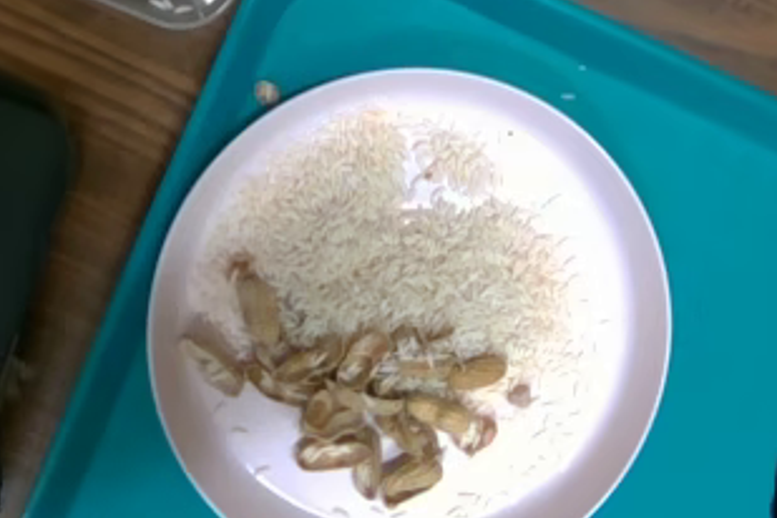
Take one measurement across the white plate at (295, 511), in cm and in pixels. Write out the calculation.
True size ≈ 18.7 cm
Edges: (149, 331), (670, 331)
Size in pixels = 670 - 149 = 521 px
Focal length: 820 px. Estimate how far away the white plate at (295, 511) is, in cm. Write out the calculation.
Depth = focal length * true size / size in pixels = 820 * 18.7 / 521 = 29.4 cm
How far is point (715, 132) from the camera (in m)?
0.320
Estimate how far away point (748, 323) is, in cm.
32.3
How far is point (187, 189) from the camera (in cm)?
29.2
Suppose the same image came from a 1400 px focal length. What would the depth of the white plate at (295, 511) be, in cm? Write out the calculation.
Depth = focal length * true size / size in pixels = 1400 * 18.7 / 521 = 50.2 cm
